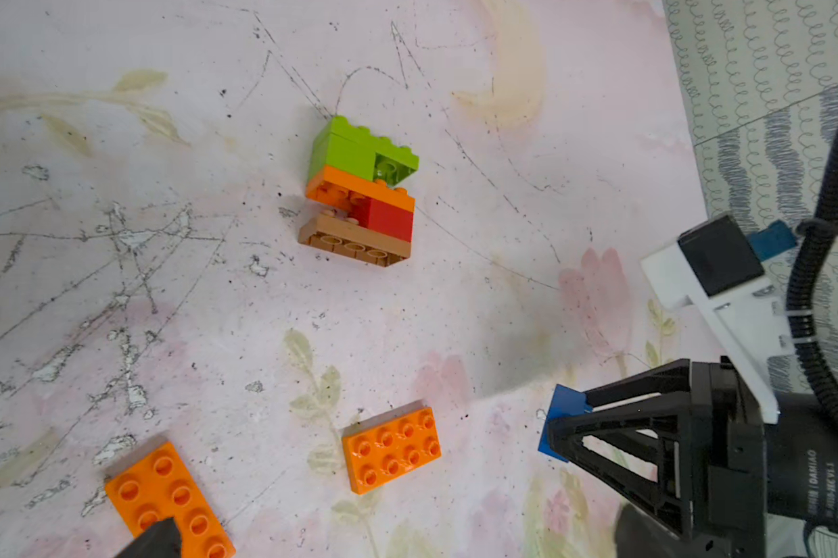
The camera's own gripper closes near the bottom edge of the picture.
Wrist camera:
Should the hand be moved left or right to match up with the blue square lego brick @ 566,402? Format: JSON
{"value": "right"}
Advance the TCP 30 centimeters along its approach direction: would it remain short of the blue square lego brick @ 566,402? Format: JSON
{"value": false}
